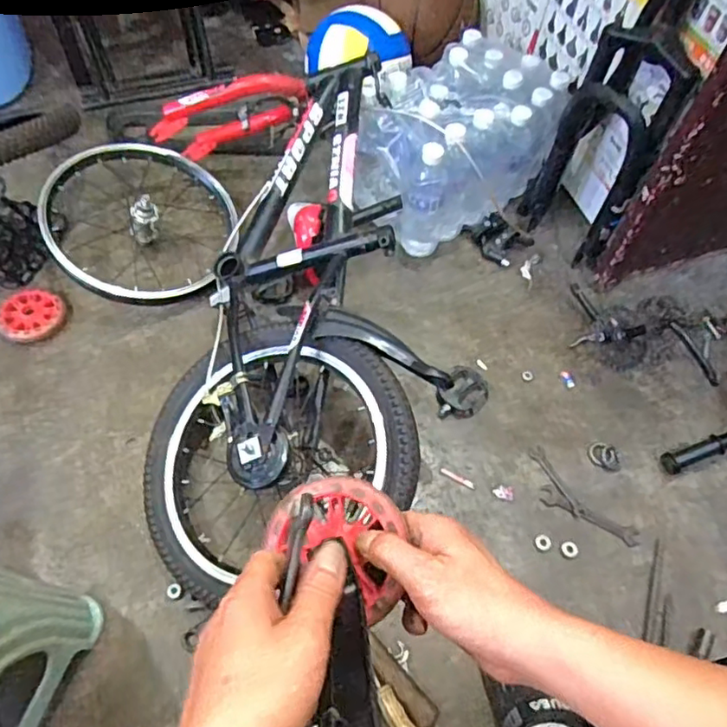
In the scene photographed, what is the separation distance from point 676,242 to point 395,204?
0.486m

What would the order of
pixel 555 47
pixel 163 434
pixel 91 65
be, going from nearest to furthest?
pixel 163 434, pixel 555 47, pixel 91 65

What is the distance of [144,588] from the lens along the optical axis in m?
0.796

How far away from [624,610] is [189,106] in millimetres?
1011

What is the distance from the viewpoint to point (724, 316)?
3.416 ft

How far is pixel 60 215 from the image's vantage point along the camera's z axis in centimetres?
106.4

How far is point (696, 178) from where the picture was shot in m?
0.892

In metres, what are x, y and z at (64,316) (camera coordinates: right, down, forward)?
(-0.493, -0.078, 0.991)

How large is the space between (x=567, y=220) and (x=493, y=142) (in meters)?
0.240

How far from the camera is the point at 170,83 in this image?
4.015ft

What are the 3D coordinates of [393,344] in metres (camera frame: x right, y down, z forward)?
(0.038, -0.024, 0.774)

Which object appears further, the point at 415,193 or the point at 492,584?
the point at 415,193

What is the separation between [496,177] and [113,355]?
707 millimetres

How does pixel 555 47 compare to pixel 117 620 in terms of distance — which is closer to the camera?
pixel 117 620

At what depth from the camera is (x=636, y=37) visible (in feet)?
2.677

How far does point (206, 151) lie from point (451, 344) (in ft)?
1.883

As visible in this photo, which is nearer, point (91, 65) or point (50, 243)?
point (50, 243)

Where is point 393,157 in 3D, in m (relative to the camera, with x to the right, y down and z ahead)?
(0.048, -0.333, 0.970)

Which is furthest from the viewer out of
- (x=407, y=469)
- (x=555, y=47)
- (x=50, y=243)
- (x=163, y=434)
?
(x=555, y=47)

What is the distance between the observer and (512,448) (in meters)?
0.918

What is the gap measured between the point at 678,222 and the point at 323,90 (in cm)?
61.6

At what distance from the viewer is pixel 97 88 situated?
121.9 centimetres

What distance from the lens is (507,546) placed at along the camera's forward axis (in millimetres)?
854
